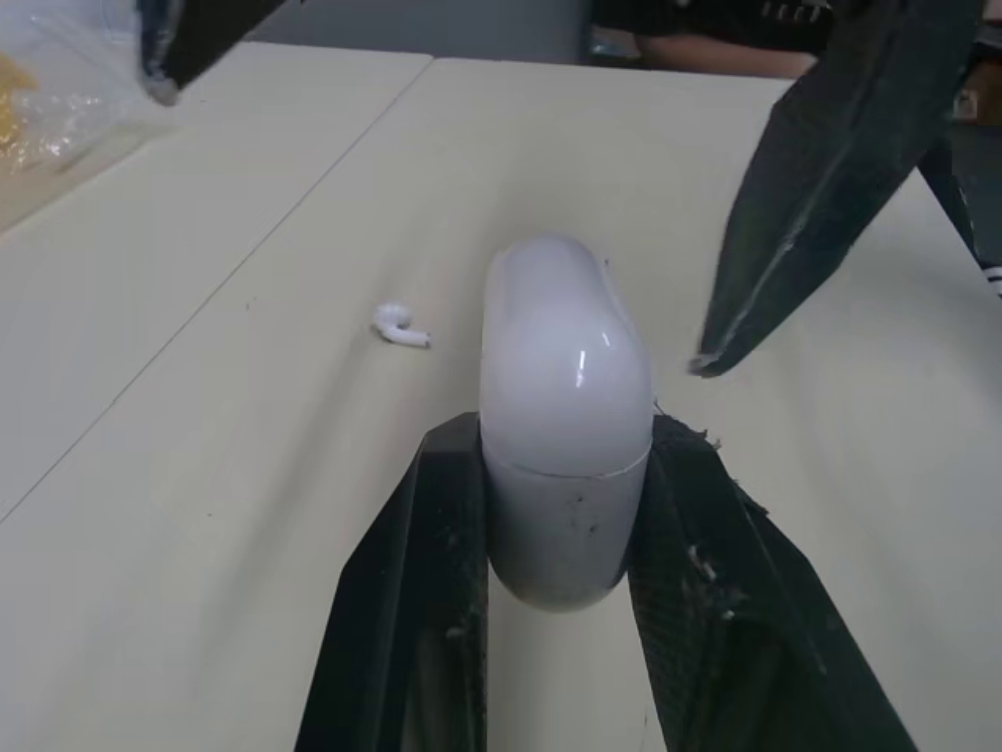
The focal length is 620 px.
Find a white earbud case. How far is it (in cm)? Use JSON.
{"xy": [561, 378], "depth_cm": 6.7}
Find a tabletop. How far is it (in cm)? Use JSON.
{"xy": [235, 472], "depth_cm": 22.5}
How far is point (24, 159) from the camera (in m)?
0.412
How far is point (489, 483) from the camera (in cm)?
7.5
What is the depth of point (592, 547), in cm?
7.3
